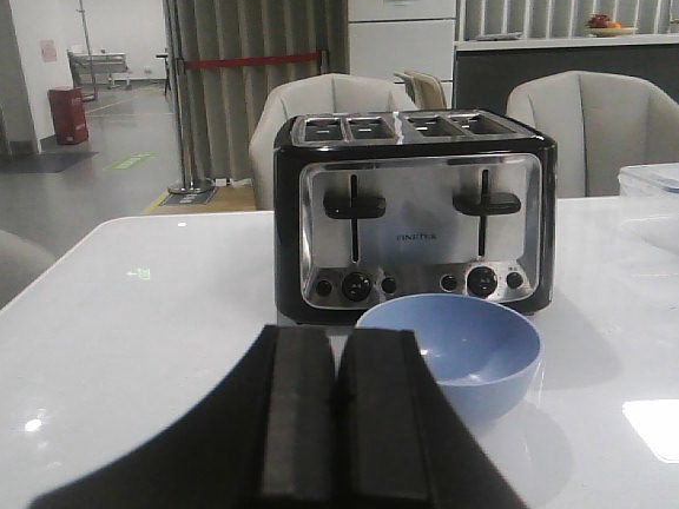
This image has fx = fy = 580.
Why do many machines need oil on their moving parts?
Oil reduces friction, so the parts wear less and stay cooler.

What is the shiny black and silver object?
A four-slot toaster

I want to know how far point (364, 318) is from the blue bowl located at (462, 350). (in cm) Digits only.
9

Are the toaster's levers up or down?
Up

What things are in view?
Toaster, blue bowl, white table, chairs, curtains, red box, black gripper

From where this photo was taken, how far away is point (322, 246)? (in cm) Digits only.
51

